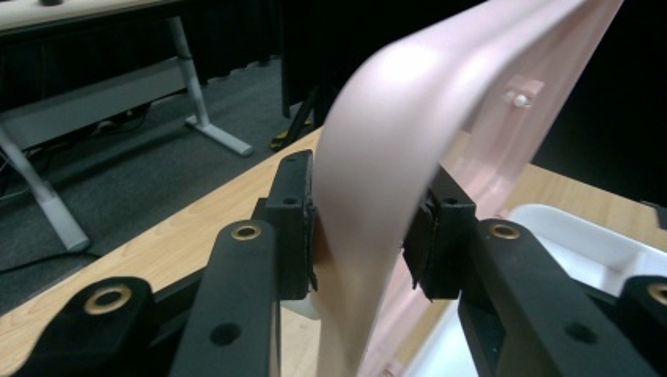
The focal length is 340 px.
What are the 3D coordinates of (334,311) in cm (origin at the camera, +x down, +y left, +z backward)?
(3.5, 0.0, -9.7)

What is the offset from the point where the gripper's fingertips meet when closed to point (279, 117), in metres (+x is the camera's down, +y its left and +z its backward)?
(-0.414, 0.321, -1.882)

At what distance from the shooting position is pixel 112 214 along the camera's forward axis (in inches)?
54.87

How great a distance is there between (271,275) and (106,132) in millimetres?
2220

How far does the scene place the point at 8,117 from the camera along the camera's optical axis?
122.4 centimetres

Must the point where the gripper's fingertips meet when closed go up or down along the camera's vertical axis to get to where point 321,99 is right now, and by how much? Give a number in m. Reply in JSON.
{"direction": "up", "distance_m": 0.400}

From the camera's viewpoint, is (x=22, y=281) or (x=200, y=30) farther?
(x=200, y=30)

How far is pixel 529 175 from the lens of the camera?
0.498m

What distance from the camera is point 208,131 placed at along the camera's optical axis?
5.857 ft

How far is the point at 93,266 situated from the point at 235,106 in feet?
6.069

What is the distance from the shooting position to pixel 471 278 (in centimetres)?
8.1

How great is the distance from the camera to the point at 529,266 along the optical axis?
0.066 meters

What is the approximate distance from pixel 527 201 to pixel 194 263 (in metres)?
0.427

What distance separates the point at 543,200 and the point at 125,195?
5.159ft

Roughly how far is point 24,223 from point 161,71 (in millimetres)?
846

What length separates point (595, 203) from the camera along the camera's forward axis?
451 millimetres

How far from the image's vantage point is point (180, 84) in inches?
66.44

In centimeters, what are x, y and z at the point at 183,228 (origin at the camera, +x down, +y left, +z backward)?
(4.9, 18.6, -42.1)

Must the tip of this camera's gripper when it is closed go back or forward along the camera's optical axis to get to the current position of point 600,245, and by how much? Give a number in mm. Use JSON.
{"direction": "forward", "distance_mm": 130}

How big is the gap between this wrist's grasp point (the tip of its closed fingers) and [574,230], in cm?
22.1

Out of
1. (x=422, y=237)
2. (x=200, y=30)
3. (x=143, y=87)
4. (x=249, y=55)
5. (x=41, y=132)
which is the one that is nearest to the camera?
(x=422, y=237)

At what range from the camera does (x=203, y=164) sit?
1644 mm

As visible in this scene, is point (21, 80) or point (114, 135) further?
point (114, 135)

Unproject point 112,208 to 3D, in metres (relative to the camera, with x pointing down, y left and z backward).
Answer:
(0.081, 0.926, -1.420)

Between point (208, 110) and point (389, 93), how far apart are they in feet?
7.103

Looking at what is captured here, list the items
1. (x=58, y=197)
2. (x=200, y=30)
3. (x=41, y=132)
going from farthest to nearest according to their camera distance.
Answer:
(x=200, y=30) → (x=58, y=197) → (x=41, y=132)
